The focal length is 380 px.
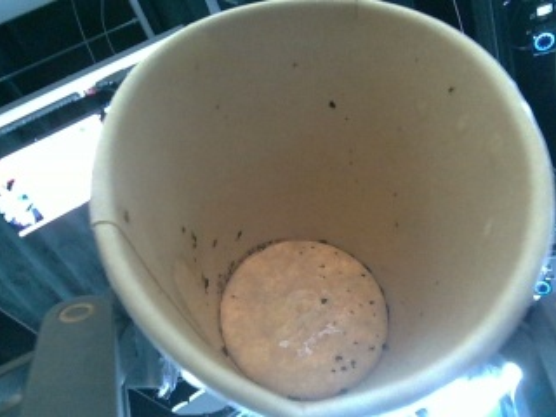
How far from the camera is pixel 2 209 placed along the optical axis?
7.408 ft

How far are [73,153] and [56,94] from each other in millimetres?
560

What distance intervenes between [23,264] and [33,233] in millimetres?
259

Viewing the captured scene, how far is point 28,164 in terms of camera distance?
2.176 meters

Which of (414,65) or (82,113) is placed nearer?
(414,65)

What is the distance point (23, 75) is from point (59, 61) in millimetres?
208

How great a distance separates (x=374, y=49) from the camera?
6.3cm

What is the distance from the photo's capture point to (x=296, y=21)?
6.1 cm

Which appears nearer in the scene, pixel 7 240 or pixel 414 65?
pixel 414 65

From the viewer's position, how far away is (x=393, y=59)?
63 mm

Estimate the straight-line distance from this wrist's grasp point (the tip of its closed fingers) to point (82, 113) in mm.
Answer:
2375

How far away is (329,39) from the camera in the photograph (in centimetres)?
6.4

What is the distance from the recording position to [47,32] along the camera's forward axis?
1.938m

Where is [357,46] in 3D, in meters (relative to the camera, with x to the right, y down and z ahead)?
(0.013, -0.027, 0.064)

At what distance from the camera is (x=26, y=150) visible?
7.009ft

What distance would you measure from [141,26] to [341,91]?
233.9 centimetres

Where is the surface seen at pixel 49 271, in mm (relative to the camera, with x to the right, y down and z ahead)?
(-1553, 431, 2511)

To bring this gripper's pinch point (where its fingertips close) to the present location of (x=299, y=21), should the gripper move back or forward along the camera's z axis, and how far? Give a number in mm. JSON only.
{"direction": "back", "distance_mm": 51}

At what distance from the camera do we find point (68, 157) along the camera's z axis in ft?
7.240

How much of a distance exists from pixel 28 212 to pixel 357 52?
8.975 feet

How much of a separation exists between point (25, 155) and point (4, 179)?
0.209 meters

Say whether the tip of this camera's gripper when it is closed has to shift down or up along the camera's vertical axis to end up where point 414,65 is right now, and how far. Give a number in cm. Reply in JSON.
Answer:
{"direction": "up", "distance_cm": 3.0}

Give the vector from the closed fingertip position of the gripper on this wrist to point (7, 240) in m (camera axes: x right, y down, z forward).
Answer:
(-1.729, 0.199, 2.231)

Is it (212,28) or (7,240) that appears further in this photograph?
(7,240)

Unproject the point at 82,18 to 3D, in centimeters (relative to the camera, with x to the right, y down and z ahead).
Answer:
(-104.0, -101.4, 196.5)
